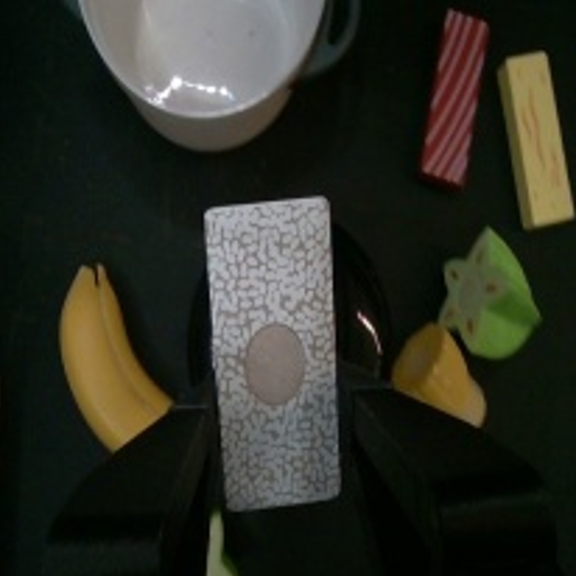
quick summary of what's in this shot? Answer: A gripper is over a dark surface with a speckled rectangular block in the middle, surrounded by a white pot, a banana and other toy-like food pieces.
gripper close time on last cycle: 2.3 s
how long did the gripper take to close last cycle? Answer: 2.3 s
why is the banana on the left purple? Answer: It isn't purple, the banana is yellow.
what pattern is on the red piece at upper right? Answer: Diagonal white stripes
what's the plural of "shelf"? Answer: The plural of "shelf" is "shelves".
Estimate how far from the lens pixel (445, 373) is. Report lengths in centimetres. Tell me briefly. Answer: 22.9 centimeters or so.
